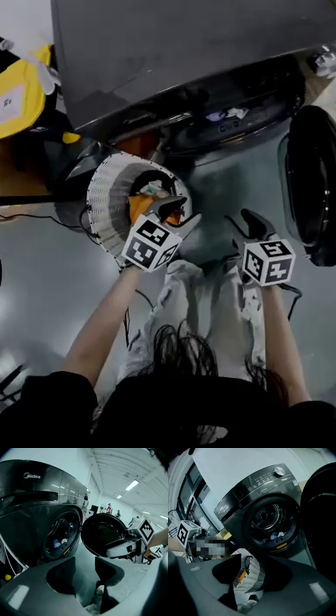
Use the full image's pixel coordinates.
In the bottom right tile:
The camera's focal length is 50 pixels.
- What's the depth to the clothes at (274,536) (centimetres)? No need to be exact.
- 45 centimetres.
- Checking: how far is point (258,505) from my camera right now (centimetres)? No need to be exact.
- 25 centimetres.
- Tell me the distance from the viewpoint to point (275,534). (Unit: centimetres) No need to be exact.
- 46 centimetres.
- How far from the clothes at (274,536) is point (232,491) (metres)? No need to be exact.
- 0.48 metres.
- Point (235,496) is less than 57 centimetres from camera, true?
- Yes.
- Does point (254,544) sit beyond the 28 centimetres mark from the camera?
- Yes.
